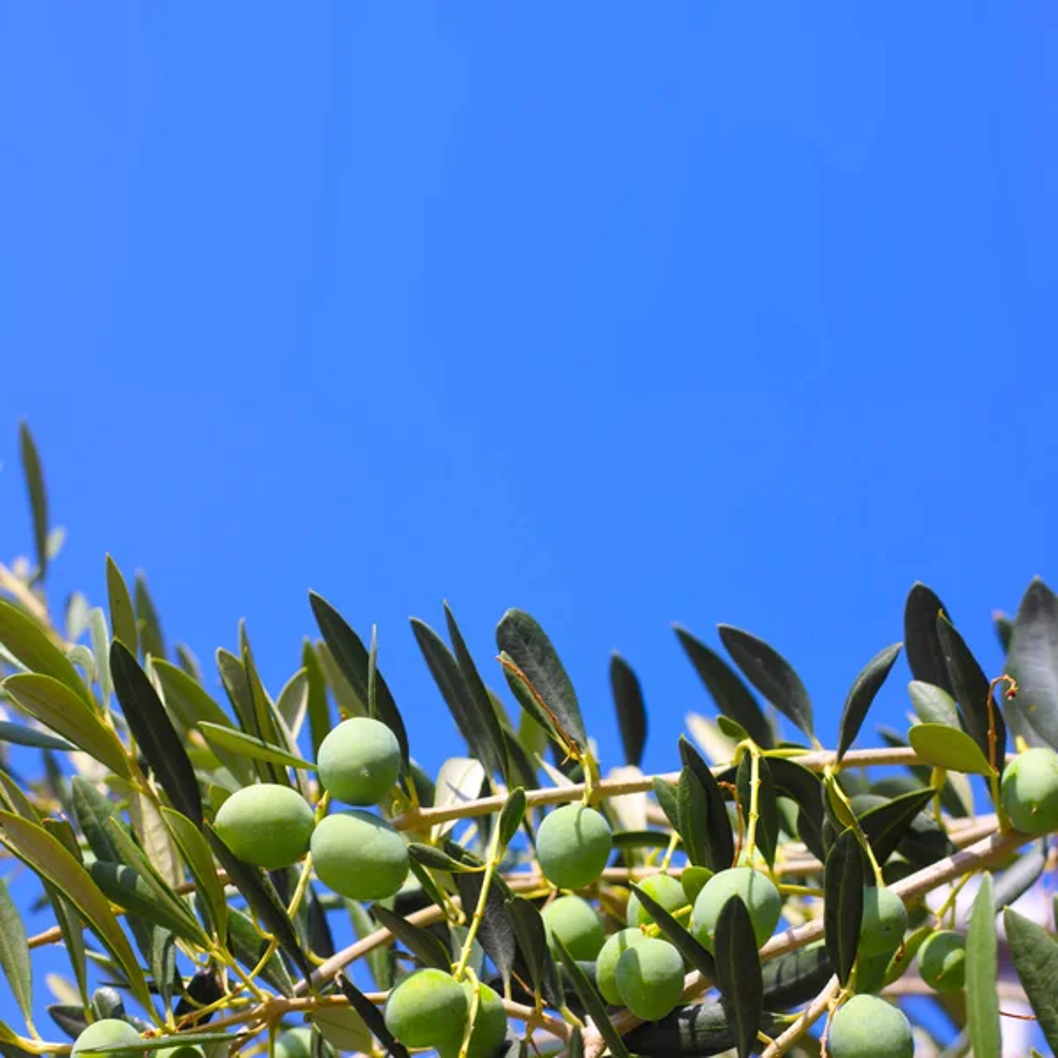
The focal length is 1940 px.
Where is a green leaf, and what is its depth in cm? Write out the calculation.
Position in the image: (156, 734)
Edge pixels: (113, 642), (200, 826)
Apparent span = sqrt((200 - 113)^2 + (826 - 642)^2) = 204 px
Physical span: about 5.0 cm
Distance from the camera = focal length * physical span / apparent span = 1940 * 5.0 / 204 = 47.5 cm
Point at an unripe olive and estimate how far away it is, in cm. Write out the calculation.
Position in the image: (267, 826)
Edge pixels: (217, 815), (311, 834)
Apparent span = sqrt((311 - 217)^2 + (834 - 815)^2) = 96 px
Physical span: about 2.2 cm
Distance from the camera = focal length * physical span / apparent span = 1940 * 2.2 / 96 = 44.5 cm
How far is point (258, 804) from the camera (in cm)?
45.2
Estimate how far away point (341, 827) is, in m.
0.45
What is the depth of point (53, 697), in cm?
46.8
